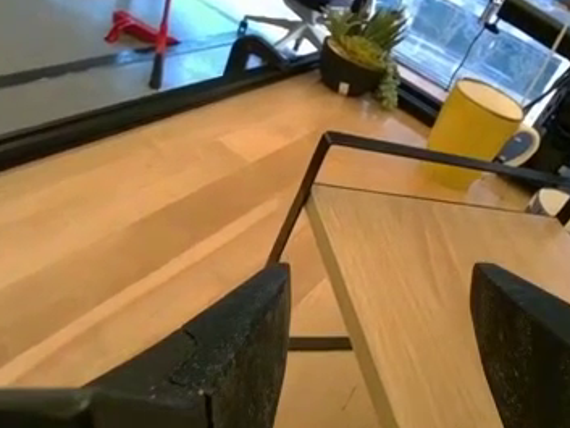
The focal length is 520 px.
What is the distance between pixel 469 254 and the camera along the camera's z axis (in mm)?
290

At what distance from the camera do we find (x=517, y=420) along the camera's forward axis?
0.084m

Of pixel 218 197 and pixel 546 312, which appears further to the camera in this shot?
pixel 218 197

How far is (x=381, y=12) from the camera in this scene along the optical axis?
74.0cm

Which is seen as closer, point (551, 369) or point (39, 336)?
point (551, 369)

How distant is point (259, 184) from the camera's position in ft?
1.700

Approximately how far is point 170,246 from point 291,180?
16.7 cm

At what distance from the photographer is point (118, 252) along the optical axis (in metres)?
0.397

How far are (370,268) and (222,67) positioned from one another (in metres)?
2.405

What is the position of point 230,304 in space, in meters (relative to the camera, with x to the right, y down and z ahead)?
(-0.009, 0.014, 0.086)

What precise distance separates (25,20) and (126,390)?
8.647 feet

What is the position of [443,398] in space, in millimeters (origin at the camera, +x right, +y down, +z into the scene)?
(65, 75, 211)

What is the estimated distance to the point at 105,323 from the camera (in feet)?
1.148

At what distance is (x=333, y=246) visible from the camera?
255mm

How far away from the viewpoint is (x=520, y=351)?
0.081 metres

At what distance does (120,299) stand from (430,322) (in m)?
0.219

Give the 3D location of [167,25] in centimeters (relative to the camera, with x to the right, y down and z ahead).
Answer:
(-59.3, -96.0, 266.9)

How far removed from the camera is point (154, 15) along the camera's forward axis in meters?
2.737

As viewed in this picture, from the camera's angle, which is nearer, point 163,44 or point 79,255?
point 79,255

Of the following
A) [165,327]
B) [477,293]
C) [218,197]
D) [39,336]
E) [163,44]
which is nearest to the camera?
[477,293]

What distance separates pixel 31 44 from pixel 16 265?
2.135 meters

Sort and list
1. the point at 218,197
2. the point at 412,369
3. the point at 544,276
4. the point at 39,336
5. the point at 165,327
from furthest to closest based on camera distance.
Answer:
the point at 218,197
the point at 165,327
the point at 39,336
the point at 544,276
the point at 412,369

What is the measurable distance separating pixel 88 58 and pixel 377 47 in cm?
183.3
